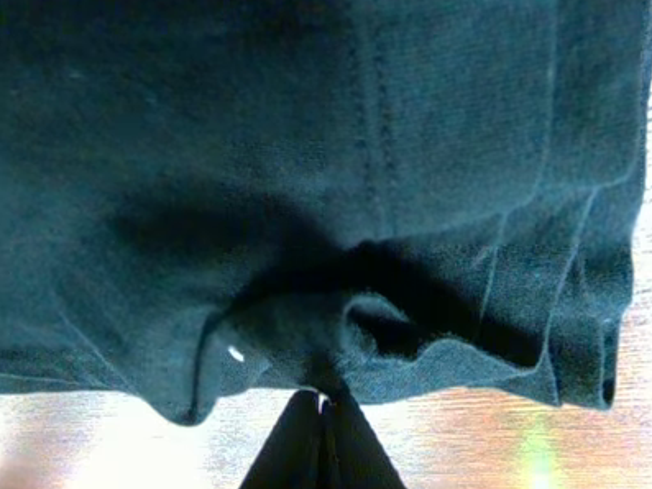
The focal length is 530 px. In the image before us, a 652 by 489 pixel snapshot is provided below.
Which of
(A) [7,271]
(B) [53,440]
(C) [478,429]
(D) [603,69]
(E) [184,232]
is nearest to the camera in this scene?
(D) [603,69]

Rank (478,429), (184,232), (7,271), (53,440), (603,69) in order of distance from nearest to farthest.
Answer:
(603,69), (184,232), (7,271), (478,429), (53,440)

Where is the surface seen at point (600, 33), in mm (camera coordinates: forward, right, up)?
(71, 37, 29)

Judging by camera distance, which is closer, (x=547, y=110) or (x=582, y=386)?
(x=547, y=110)

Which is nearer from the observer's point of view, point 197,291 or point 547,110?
point 547,110

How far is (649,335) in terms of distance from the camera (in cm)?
12.3

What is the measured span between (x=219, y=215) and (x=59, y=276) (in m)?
0.051

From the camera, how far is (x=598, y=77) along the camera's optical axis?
0.245ft

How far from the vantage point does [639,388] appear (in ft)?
0.456

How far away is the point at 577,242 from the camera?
98 millimetres

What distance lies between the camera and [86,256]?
12.0 centimetres

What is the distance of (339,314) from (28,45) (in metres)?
0.072

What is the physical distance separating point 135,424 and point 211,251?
150 mm

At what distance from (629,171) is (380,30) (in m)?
0.045

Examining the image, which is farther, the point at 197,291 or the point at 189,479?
the point at 189,479

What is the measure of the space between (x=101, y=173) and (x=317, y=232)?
0.043m

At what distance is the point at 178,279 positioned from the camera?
11.4 centimetres

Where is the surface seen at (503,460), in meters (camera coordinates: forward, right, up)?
(0.184, 0.060, -0.073)

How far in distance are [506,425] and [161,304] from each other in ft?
0.368

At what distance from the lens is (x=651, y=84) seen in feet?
0.258

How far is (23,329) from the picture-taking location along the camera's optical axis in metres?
0.154

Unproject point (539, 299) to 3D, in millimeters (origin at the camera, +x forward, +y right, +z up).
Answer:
(107, 43, -11)

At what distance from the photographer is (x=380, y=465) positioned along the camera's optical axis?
0.067 metres
